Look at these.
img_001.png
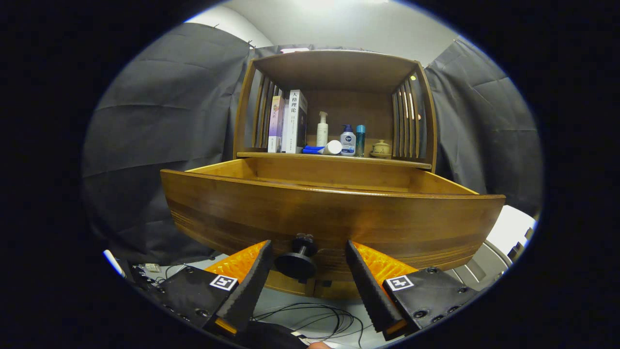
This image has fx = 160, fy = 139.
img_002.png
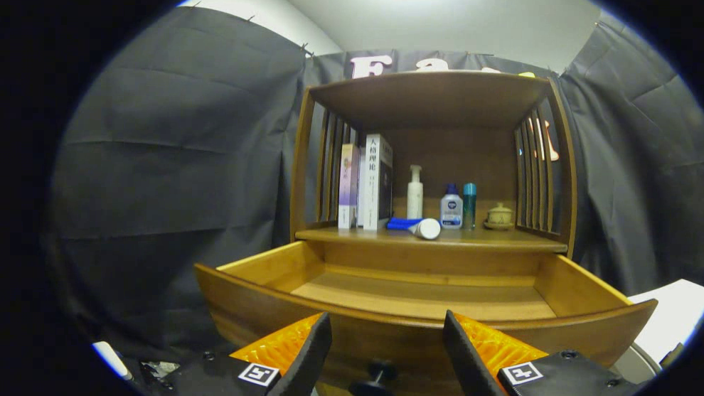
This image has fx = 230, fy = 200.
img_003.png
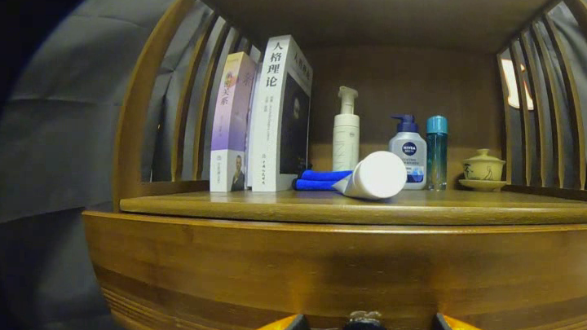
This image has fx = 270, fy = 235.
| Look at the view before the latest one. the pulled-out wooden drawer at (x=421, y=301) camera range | 34.1 cm |
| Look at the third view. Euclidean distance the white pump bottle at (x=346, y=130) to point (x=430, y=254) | 32.9 cm |
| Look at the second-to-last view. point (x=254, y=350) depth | 8.3 cm |
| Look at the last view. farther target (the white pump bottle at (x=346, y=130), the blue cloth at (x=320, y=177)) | The white pump bottle |
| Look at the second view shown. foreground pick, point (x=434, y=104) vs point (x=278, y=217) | Point (x=434, y=104) |
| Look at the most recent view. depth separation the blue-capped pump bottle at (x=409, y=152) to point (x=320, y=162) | 14.4 cm |
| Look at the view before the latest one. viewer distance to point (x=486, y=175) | 62.5 cm |
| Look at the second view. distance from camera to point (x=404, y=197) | 71.9 cm |
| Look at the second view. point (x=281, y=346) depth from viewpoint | 9.1 cm |
